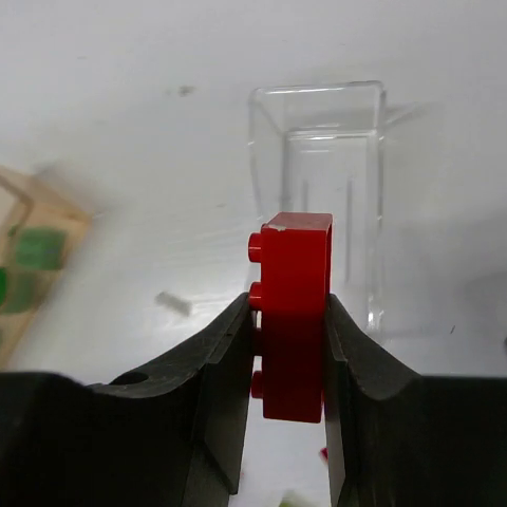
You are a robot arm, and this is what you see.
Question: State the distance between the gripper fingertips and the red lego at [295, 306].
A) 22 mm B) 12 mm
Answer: A

